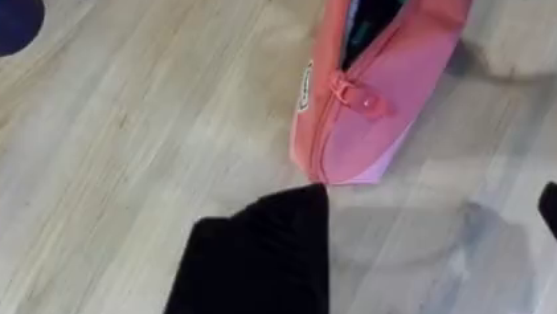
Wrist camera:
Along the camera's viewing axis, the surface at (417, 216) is 0.369 metres out.
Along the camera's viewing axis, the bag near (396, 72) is 0.316 metres out.
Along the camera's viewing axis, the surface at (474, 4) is 0.395 metres out.
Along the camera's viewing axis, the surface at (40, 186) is 0.420 metres out.
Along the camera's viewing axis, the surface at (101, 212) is 0.407 metres out.
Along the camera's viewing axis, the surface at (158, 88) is 0.421 metres out.
